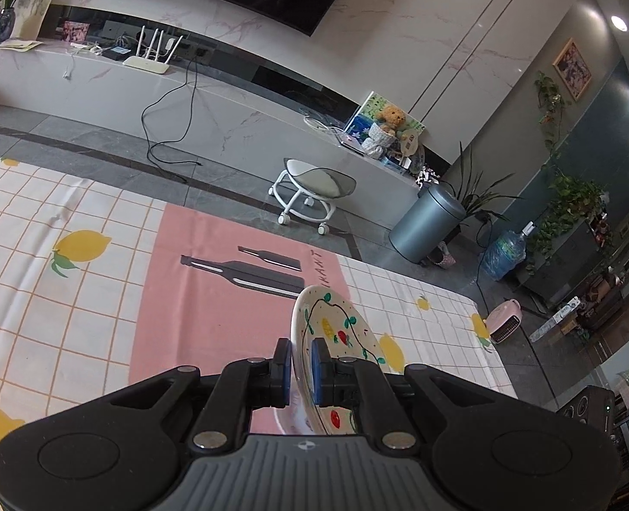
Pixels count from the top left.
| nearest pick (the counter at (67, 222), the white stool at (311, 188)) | The counter |
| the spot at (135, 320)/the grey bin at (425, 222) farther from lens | The grey bin at (425, 222) |
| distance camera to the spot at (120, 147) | 1079 mm |
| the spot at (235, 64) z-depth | 1288 mm |
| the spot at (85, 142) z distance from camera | 983 mm |
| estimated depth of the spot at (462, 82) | 1472 mm |
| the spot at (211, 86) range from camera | 1182 mm |
